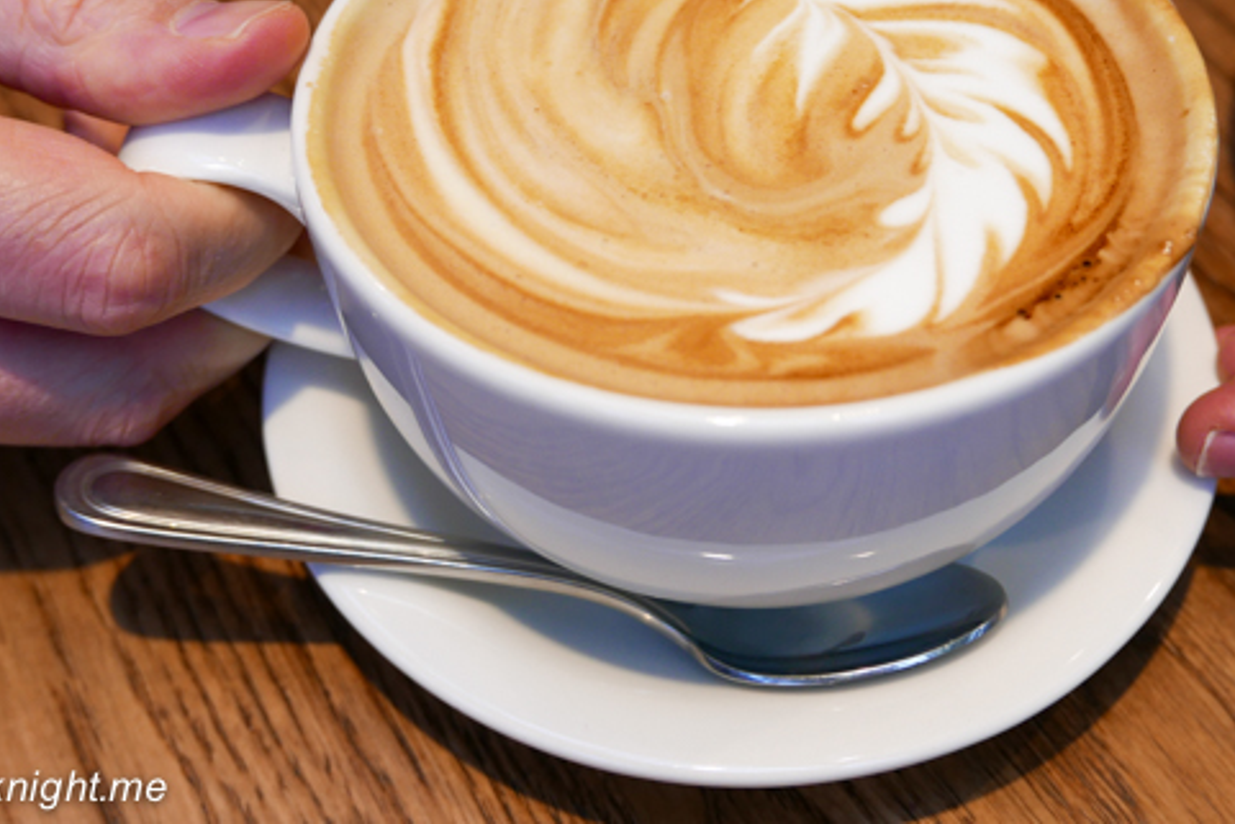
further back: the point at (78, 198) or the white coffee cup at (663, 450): The point at (78, 198).
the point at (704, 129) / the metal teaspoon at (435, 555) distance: 2.8 in.
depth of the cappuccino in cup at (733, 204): 10.4 in.
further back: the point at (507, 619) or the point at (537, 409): The point at (507, 619).
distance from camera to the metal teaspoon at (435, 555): 10.5 in.
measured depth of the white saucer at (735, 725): 10.0 in.
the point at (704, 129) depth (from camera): 10.8 in.
